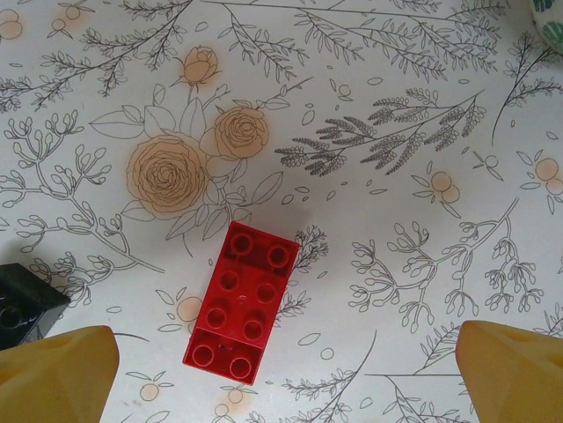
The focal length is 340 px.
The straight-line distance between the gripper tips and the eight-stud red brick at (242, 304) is 6 cm.
